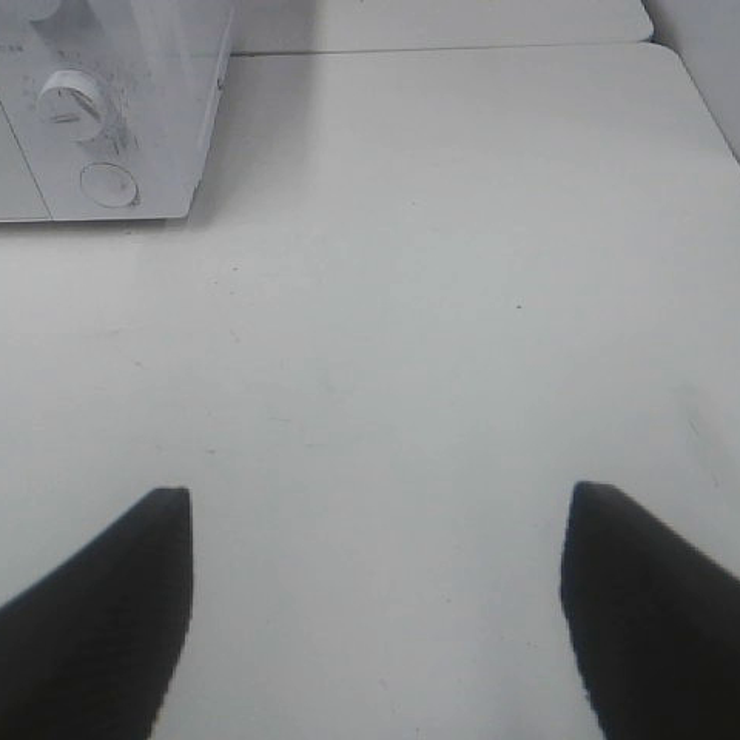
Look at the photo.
<question>If a grasp were aimed at the exact centre of this view, on which side of the round button @ (108,184) would the gripper close, left or right?</question>
<answer>right</answer>
<question>A puck slides from the white round plastic knob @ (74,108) horizontally toward the right border of the image. Will it go over the image's central vertical line?</question>
<answer>yes</answer>
<question>If I push the white round plastic knob from its left side, will it move away from the centre or toward the centre of the photo?</question>
<answer>toward the centre</answer>
